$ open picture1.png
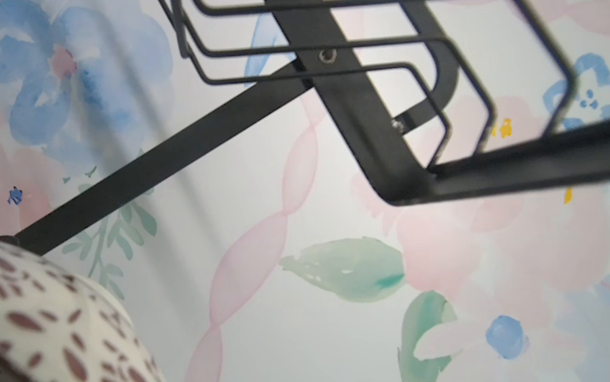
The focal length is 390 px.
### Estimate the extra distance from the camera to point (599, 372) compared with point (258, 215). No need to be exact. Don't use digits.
sixty-two millimetres

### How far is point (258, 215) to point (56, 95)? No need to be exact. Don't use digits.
one hundred seventy-two millimetres

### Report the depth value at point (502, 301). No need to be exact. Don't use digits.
three hundred thirty-nine millimetres

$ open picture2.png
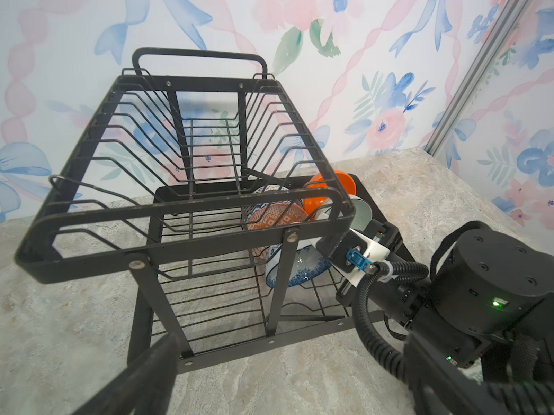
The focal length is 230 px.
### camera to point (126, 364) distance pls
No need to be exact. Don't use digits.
three hundred eleven millimetres

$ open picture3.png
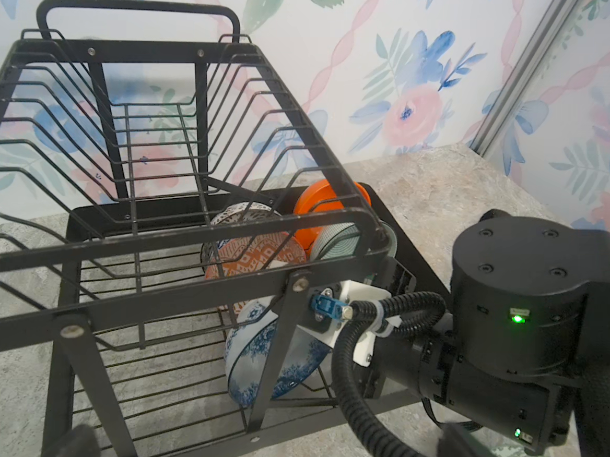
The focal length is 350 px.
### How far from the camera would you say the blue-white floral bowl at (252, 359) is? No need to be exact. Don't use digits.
three hundred four millimetres

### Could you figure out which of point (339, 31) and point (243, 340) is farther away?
point (339, 31)

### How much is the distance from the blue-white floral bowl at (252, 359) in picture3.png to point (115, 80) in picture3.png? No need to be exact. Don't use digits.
three hundred fifty-five millimetres

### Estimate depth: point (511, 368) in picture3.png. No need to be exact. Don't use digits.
one hundred eighty-seven millimetres

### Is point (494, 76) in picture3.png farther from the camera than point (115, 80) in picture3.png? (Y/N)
Y

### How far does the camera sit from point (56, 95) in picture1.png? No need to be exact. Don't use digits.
two hundred fifty-one millimetres

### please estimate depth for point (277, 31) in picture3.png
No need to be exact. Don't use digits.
four hundred eighty-five millimetres

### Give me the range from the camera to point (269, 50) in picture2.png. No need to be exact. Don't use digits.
four hundred thirty-seven millimetres

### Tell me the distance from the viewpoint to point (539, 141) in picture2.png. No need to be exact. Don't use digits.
five hundred forty-two millimetres

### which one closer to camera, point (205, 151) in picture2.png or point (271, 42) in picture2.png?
point (271, 42) in picture2.png

